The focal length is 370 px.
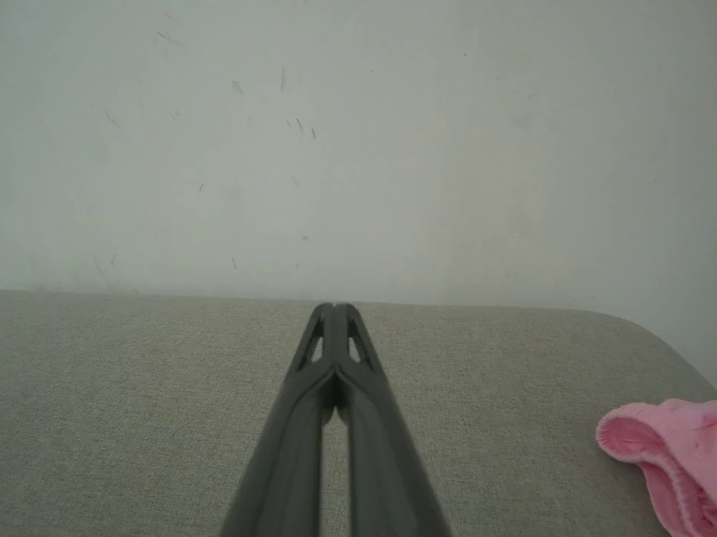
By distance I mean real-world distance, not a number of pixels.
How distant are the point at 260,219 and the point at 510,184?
0.336 meters

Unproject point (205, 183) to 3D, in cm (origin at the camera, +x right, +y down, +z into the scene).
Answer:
(-21.2, -11.7, 49.7)

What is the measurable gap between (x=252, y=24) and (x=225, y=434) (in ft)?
1.375

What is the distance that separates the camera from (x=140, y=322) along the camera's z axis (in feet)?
1.325

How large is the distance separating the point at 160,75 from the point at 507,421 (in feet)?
1.716

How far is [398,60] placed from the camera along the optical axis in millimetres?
408

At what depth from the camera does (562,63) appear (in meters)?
0.403

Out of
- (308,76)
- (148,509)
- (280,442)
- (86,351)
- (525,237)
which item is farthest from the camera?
(525,237)

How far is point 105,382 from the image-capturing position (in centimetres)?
31.1

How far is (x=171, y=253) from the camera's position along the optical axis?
55.9 cm

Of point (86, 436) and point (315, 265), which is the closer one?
point (86, 436)

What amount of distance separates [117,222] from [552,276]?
64.8cm

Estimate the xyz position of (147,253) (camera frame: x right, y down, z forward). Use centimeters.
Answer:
(-33.5, -2.4, 56.3)

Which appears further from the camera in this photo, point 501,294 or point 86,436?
point 501,294

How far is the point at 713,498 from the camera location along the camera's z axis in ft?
0.644

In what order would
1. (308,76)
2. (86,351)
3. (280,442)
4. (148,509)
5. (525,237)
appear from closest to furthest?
(280,442)
(148,509)
(86,351)
(308,76)
(525,237)

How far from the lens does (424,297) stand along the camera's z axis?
1.844ft

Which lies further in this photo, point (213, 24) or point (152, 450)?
point (213, 24)

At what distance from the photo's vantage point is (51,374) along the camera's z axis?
31.6 centimetres

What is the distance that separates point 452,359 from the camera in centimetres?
35.1

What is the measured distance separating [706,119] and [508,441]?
439mm

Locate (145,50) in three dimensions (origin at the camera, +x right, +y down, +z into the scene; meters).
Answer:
(-0.256, -0.263, 0.418)

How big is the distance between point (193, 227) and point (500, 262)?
0.448 meters
